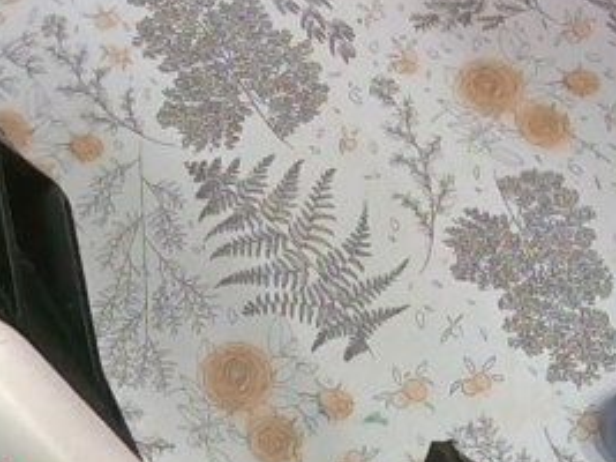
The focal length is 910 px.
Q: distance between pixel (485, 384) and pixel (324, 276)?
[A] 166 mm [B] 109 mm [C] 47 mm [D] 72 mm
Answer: B
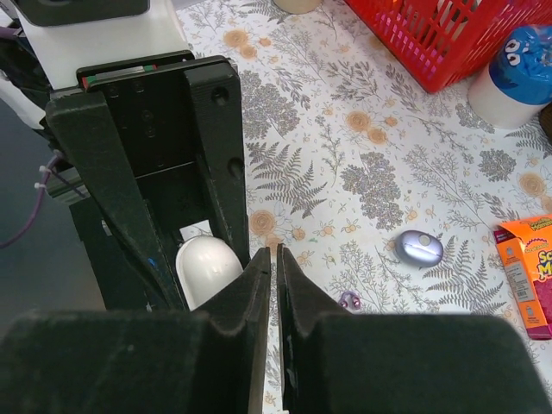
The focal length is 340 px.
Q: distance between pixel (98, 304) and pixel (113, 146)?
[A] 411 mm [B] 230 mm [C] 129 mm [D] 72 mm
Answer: A
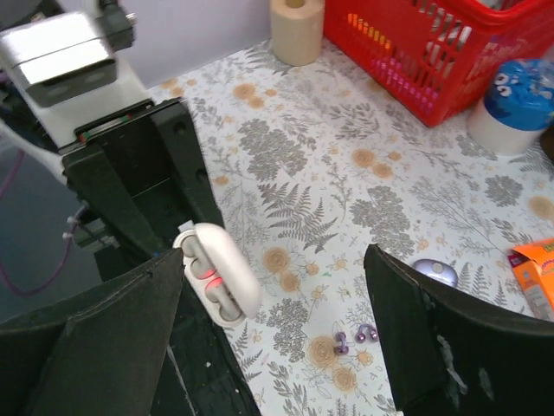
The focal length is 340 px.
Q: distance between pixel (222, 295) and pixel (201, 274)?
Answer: 18 mm
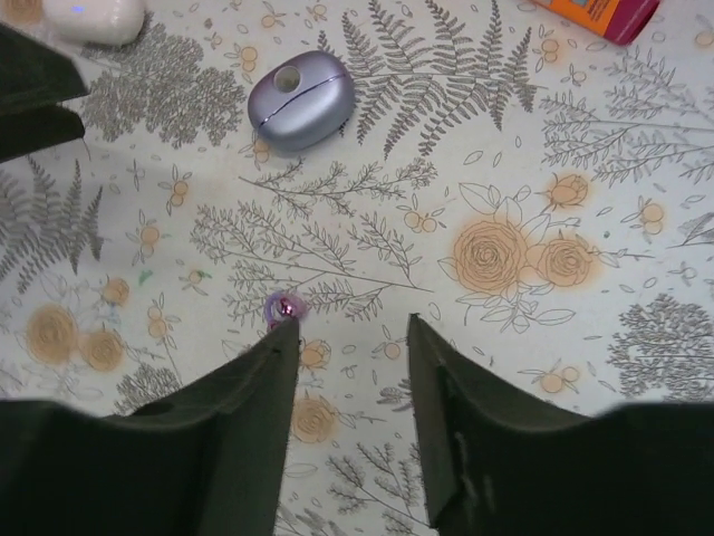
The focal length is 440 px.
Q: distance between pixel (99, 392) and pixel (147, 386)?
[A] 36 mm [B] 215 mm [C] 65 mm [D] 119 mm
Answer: A
